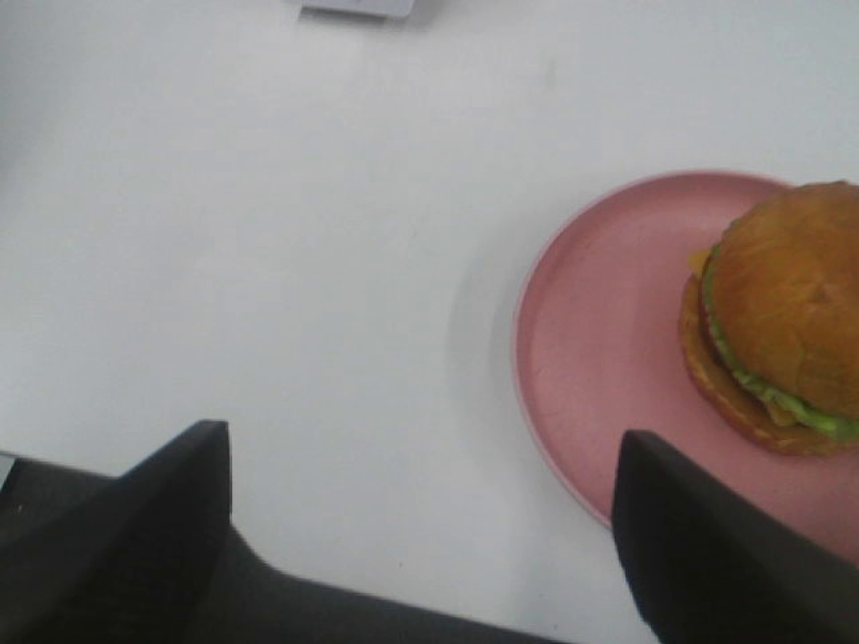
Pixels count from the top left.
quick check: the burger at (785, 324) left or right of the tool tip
I'm going with right.

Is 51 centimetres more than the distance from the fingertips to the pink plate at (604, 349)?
yes

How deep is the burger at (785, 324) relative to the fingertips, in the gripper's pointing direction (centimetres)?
About 13.1 centimetres, forward only.

